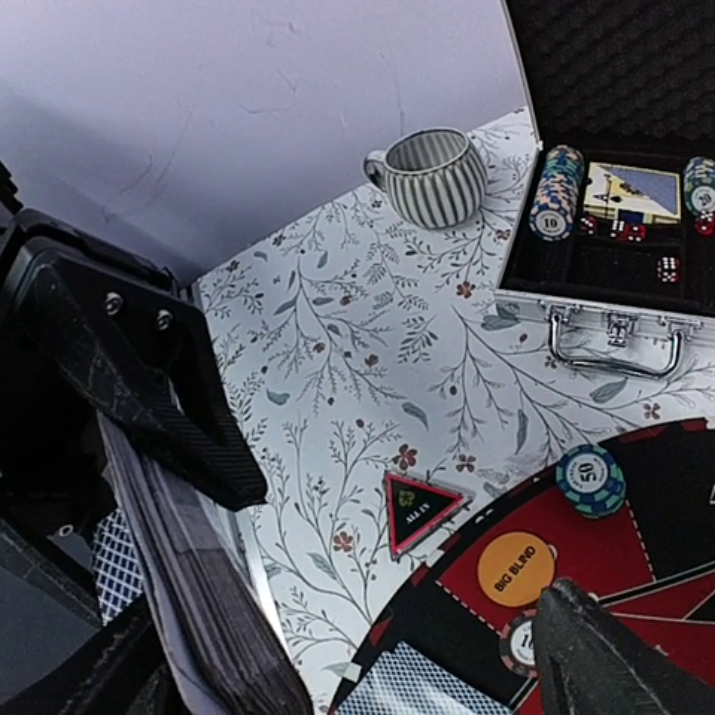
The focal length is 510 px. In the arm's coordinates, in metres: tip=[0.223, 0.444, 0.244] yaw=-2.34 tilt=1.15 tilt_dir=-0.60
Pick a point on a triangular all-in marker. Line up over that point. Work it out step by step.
Triangular all-in marker: pixel (417, 505)
Where the gripper would land: (489, 664)
Gap right in the picture ≈ -0.037 m
Gap up in the picture ≈ 0.114 m
Picture right, in the arm's axes = (cos(yaw), sin(yaw)) = (cos(-2.34), sin(-2.34)) = (-0.696, -0.718)
Picture up, in the arm's axes = (-sin(yaw), cos(yaw)) = (0.718, -0.696)
Move = gap right * picture right + gap up * picture up = -0.037 * (-0.696, -0.718) + 0.114 * (0.718, -0.696) = (0.108, -0.053) m
Goal = tip + move = (0.223, 0.444) + (0.108, -0.053) = (0.331, 0.391) m
Length of the move = sqrt(0.108^2 + (-0.053)^2) = 0.120 m
Lined up before the move (within 0.02 m)? 0.120 >= 0.02, so no
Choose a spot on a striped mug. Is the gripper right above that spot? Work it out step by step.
Striped mug: pixel (431, 175)
Where the gripper would land: (489, 664)
Gap right in the picture ≈ 0.022 m, ignoring height (the point only appears left of the landing spot because of the viewpoint)
Gap up in the picture ≈ 0.378 m
Picture right, in the arm's axes = (cos(yaw), sin(yaw)) = (cos(-2.34), sin(-2.34)) = (-0.696, -0.718)
Picture up, in the arm's axes = (-sin(yaw), cos(yaw)) = (0.718, -0.696)
Move = gap right * picture right + gap up * picture up = 0.022 * (-0.696, -0.718) + 0.378 * (0.718, -0.696) = (0.256, -0.279) m
Goal = tip + move = (0.223, 0.444) + (0.256, -0.279) = (0.479, 0.165) m
Length of the move = sqrt(0.256^2 + (-0.279)^2) = 0.379 m
Lined up (within 0.02 m)? 0.379 >= 0.02, so no
